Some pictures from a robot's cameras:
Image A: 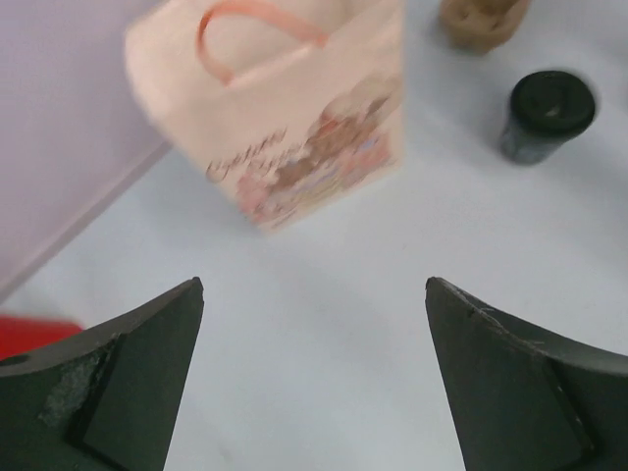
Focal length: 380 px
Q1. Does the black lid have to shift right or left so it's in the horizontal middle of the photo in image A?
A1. left

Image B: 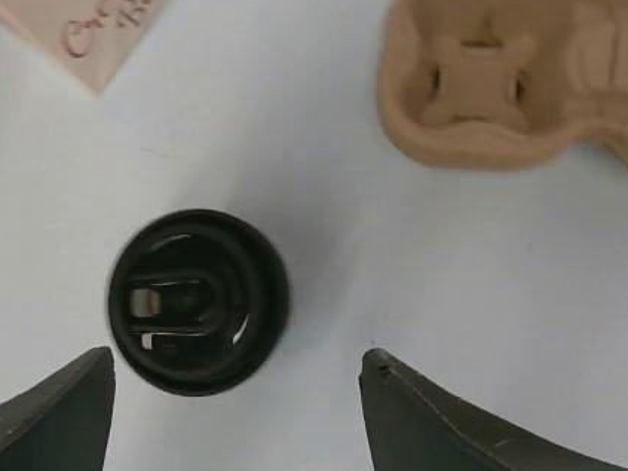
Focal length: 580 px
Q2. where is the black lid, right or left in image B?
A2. left

